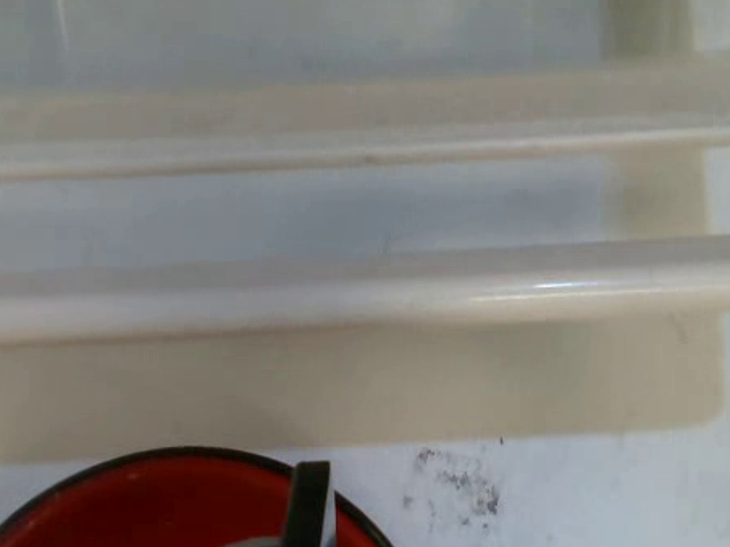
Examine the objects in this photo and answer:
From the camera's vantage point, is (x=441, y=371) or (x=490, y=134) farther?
(x=441, y=371)

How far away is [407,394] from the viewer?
0.38m

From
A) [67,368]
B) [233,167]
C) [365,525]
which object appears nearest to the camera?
[233,167]

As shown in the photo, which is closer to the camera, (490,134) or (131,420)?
(490,134)

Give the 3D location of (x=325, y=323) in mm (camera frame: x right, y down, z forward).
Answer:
(-10, 13, 251)

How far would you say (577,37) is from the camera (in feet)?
1.35

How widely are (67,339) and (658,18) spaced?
28.4 cm

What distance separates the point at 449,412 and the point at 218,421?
0.09 meters

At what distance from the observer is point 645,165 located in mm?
403

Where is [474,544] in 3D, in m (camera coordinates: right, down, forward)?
(0.041, 0.101, 0.360)

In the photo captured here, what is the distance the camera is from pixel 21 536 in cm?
30.7

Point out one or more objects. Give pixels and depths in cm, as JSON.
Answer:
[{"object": "bare white table", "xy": [609, 512], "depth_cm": 36.6}]

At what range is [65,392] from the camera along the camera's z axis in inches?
14.81

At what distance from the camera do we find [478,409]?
0.38 meters

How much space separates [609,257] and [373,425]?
0.15 meters

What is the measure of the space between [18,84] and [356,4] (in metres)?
0.14

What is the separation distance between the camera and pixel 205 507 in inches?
12.49

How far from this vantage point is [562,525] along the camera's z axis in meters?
0.36
